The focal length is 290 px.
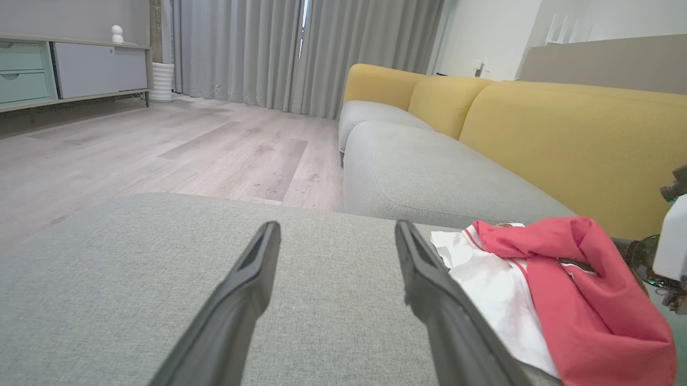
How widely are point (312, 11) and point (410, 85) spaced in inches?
58.91

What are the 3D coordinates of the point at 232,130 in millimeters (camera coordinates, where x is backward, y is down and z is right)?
(-2268, -487, -867)

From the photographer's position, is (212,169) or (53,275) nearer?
(53,275)

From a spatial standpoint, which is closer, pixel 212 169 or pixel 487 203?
pixel 487 203

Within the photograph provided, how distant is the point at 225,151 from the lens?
175.1cm

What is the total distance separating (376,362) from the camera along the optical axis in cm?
20.2

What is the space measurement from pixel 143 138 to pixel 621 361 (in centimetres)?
213.1

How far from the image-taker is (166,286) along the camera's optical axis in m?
0.24

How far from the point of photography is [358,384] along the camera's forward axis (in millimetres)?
186

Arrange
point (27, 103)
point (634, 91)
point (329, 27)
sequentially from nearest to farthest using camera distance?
point (634, 91)
point (27, 103)
point (329, 27)

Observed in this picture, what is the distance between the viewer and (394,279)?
0.966 feet

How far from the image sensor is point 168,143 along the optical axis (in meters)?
1.73

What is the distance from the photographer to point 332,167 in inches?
73.00

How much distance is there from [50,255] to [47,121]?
7.207 feet

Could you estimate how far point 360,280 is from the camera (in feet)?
0.93

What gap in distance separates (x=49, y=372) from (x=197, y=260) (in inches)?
5.24

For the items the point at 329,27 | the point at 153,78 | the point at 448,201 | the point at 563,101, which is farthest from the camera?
the point at 329,27

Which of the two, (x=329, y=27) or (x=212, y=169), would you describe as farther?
(x=329, y=27)

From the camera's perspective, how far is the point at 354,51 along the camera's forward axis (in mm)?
3367

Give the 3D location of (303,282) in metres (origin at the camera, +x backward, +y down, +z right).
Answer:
(-0.270, 0.085, -0.037)

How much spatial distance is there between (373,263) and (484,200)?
0.47 meters

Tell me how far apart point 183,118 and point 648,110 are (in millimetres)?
2661

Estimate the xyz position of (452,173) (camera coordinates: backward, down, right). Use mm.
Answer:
(-788, -50, 292)
